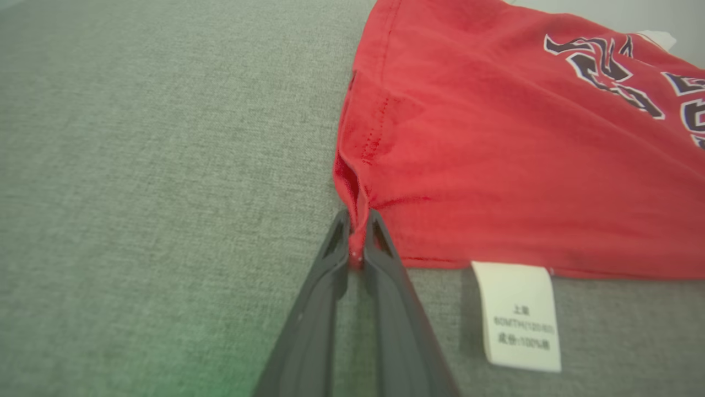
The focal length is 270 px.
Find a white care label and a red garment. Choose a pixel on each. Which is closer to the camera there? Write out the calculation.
White care label: pixel (513, 345), depth ≈ 8.1 cm
Red garment: pixel (522, 131), depth ≈ 14.1 cm
Compare the depths: 8.1 < 14.1
Closer: white care label
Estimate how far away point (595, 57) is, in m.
0.19
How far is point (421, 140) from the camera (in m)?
0.13
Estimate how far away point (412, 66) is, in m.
0.16
